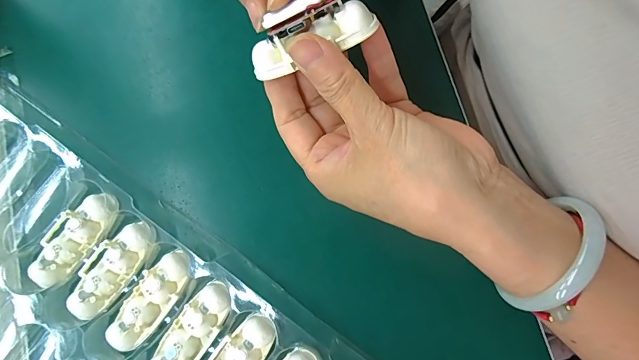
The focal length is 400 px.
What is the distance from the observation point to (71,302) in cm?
22.8

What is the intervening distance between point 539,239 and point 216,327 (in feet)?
0.573

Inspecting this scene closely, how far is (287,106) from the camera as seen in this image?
0.212m

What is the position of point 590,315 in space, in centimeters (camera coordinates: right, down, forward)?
(13.3, 6.6, 19.3)

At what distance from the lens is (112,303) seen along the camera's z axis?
23.4 cm

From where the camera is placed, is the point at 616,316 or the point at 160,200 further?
the point at 160,200

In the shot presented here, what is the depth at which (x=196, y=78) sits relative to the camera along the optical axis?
0.884 ft

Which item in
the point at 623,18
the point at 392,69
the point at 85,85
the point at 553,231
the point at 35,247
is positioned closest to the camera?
the point at 623,18

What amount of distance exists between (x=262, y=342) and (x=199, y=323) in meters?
0.037

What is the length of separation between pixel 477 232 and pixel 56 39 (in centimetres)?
30.1

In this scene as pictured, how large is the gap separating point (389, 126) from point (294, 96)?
6.4cm

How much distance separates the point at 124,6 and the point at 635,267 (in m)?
0.349

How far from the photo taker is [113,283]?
0.762 ft

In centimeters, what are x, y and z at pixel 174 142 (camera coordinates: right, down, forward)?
(-9.6, -2.5, 26.1)

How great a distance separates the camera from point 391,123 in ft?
0.570

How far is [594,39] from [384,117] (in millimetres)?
95

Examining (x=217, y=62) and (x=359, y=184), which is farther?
(x=217, y=62)

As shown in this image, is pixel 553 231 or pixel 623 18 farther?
pixel 553 231

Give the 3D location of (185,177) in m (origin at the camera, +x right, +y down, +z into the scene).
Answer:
(-0.087, -0.002, 0.257)

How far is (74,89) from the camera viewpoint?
0.274m

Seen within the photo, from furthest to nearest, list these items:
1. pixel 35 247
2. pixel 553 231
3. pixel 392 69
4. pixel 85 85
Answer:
pixel 85 85 > pixel 35 247 > pixel 392 69 > pixel 553 231

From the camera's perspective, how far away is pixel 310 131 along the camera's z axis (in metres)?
0.210
